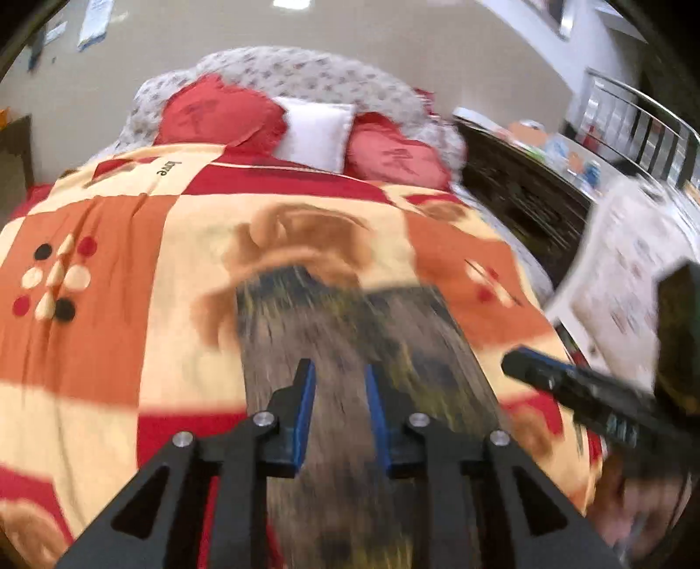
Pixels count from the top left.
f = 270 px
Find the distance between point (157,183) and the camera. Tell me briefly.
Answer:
Roughly 28.2 cm from the viewpoint.
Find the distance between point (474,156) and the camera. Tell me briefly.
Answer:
Roughly 106.3 cm from the viewpoint.
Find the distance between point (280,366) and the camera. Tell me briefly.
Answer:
Roughly 19.2 cm from the viewpoint.
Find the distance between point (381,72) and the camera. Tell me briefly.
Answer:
Roughly 74.1 cm from the viewpoint.
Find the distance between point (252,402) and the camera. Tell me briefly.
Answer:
Roughly 17.2 cm from the viewpoint.
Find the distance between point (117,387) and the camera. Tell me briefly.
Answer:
Roughly 15.3 cm from the viewpoint.
